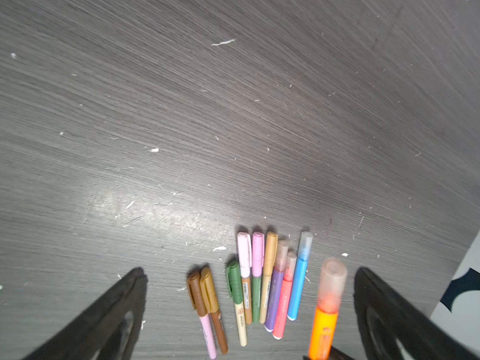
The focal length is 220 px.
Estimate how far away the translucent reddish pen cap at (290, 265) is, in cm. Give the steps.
True size ≈ 3.8 cm
Edge pixels: (288, 281), (292, 252)
Size in the image = sqrt((292 - 288)^2 + (281 - 252)^2) = 29 px
Distance from the camera = focal length * true size / size in the image = 220 * 3.8 / 29 = 28.8 cm
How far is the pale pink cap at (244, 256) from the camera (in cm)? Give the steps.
True size ≈ 5.9 cm
Edge pixels: (243, 231), (246, 277)
Size in the image = sqrt((246 - 243)^2 + (277 - 231)^2) = 46 px
Distance from the camera = focal length * true size / size in the image = 220 * 5.9 / 46 = 28.2 cm
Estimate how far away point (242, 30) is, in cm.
21.0
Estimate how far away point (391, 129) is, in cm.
31.3
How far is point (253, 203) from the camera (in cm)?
26.3
